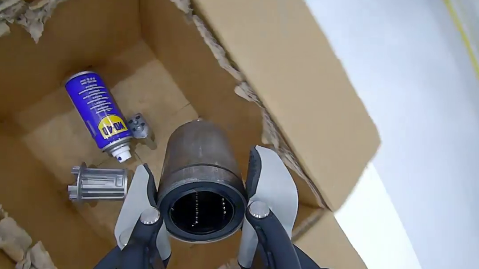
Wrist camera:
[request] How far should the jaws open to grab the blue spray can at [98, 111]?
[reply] 4.3 centimetres.
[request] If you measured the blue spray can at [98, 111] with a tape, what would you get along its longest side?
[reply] 12.0 centimetres.
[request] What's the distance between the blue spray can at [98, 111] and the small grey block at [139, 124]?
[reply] 5.2 centimetres.
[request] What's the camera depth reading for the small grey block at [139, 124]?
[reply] 29.7 centimetres.
